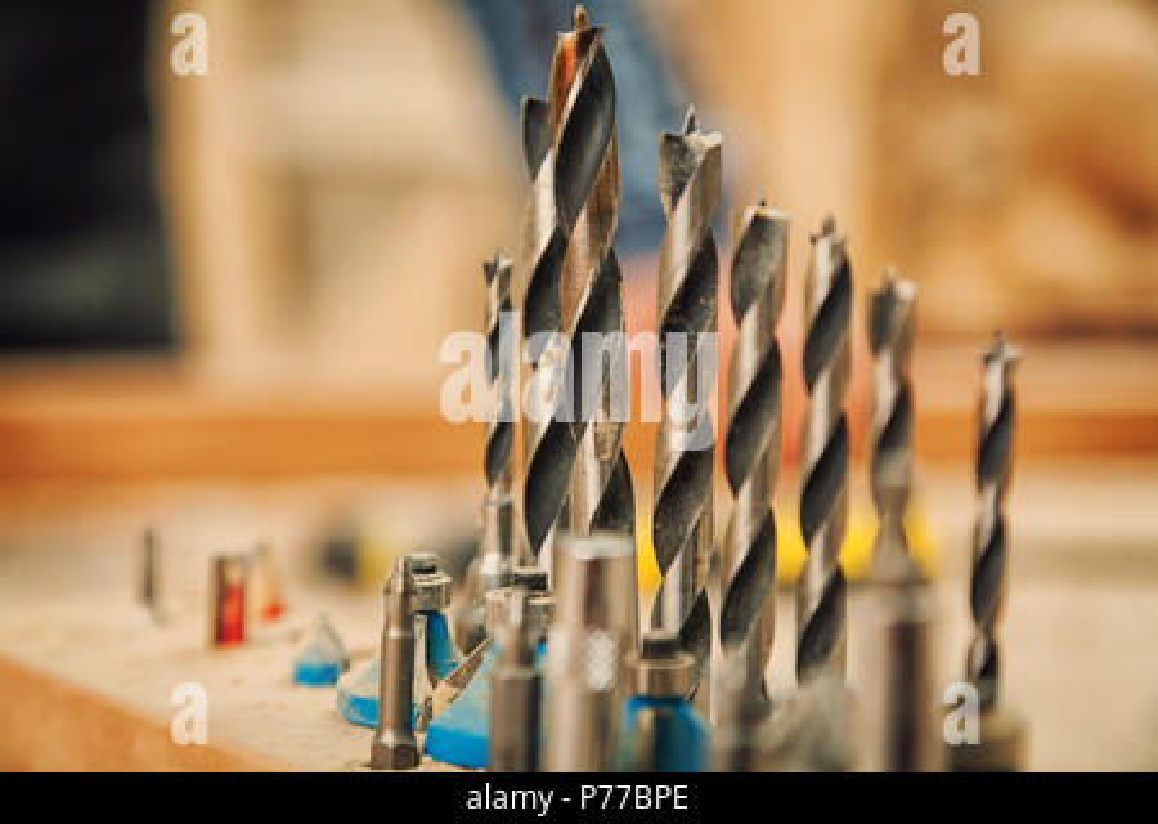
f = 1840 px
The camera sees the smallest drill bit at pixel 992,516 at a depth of 29 cm.
